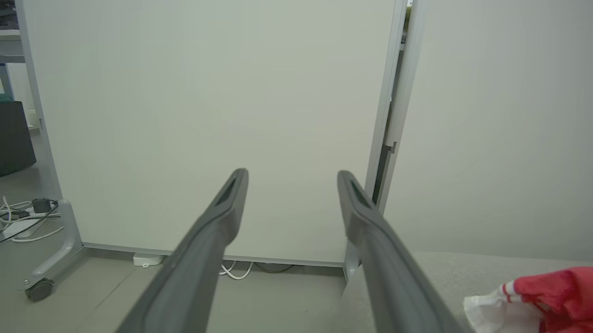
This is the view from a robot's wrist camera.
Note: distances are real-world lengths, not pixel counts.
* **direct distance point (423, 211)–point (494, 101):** 14.0 in
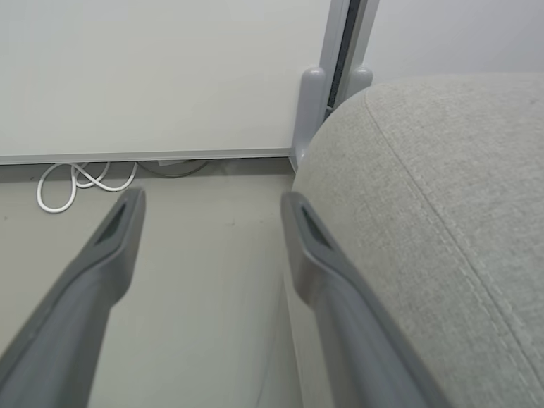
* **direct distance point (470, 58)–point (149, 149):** 23.3 in
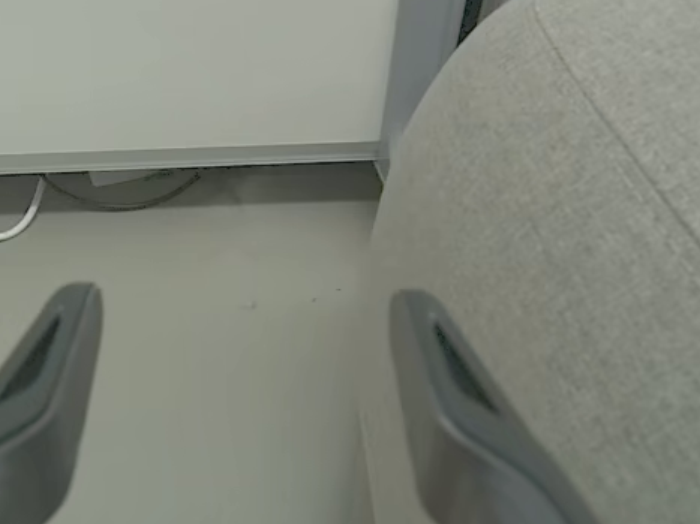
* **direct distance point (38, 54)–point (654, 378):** 21.2 in
